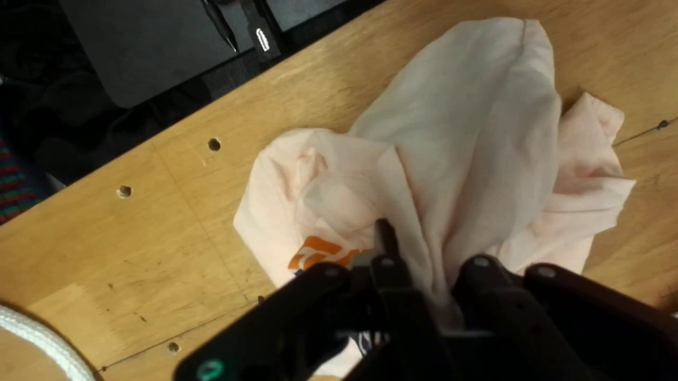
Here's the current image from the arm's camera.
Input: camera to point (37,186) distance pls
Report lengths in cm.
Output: 112.5 centimeters.
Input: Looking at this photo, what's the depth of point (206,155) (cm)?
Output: 27.3 centimeters.
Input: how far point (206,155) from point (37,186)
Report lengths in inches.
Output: 45.5 inches.
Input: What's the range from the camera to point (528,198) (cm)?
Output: 15.8 centimeters.
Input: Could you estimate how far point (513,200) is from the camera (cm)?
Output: 15.7 centimeters.
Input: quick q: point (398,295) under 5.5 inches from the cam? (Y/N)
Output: Y.
